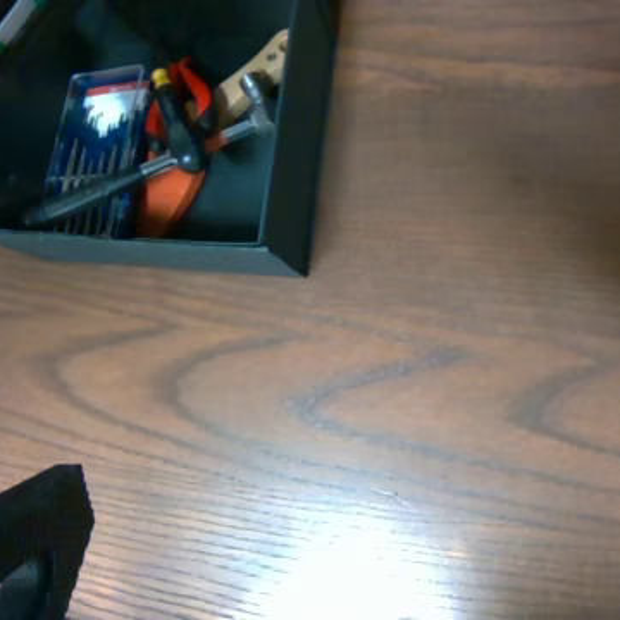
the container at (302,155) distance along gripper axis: 28.4 cm.
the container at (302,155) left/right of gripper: Left.
